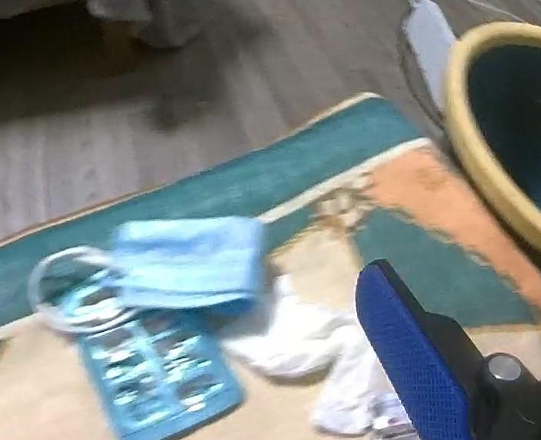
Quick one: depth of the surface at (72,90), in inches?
25.8 inches.
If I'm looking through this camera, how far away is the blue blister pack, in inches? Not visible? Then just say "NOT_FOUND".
9.1 inches.
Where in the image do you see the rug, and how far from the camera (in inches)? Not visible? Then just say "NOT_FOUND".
(33,418), 8.5 inches
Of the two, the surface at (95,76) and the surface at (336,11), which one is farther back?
The surface at (336,11).
